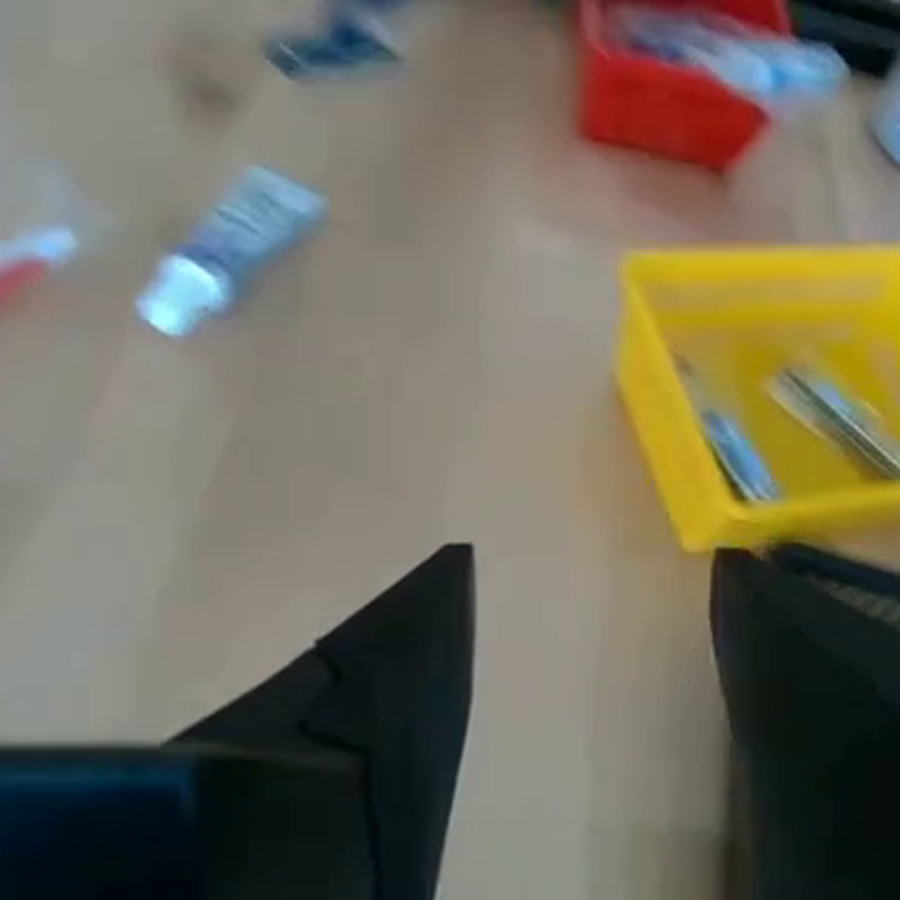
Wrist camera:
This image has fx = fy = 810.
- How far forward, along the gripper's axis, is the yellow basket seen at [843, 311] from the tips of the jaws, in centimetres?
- approx. 26.1 cm
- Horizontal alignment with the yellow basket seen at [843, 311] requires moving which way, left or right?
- right
